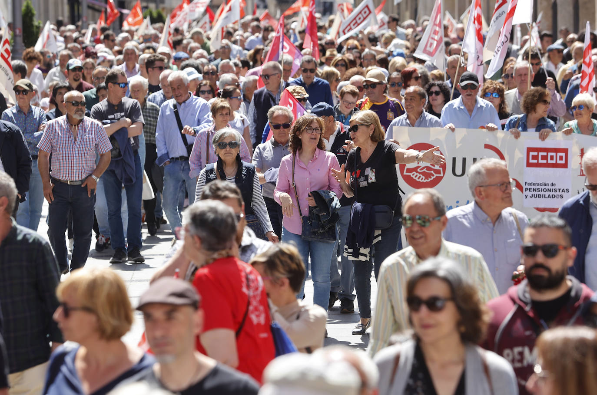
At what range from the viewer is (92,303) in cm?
720

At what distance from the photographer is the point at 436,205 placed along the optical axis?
888cm

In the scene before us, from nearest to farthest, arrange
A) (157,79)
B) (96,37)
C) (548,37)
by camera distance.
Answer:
(157,79), (548,37), (96,37)

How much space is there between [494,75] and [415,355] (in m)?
25.9

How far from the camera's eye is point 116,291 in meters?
7.29

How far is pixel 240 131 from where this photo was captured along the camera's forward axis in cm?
1987

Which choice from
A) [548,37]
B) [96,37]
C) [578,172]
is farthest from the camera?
[96,37]

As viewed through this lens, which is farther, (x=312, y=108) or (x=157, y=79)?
(x=157, y=79)

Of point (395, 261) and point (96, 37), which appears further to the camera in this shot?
point (96, 37)

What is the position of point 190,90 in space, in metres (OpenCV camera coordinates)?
(-1.61, -1.58, 25.95)

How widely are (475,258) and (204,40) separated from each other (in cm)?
3828

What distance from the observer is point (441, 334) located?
21.6 ft

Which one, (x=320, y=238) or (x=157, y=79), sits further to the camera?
(x=157, y=79)

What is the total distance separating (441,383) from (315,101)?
17.5m

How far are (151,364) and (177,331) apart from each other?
78cm

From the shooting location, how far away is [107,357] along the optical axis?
721cm

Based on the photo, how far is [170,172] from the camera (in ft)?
69.2

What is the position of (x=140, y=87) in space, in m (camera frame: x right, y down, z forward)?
(-2.03, -1.41, 22.52)

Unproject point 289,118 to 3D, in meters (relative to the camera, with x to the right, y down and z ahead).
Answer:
(-0.09, -0.75, 16.62)

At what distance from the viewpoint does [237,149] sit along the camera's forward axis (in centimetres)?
1513

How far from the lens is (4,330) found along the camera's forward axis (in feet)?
30.2

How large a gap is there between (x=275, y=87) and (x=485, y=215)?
40.5 feet

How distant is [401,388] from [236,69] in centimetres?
2679
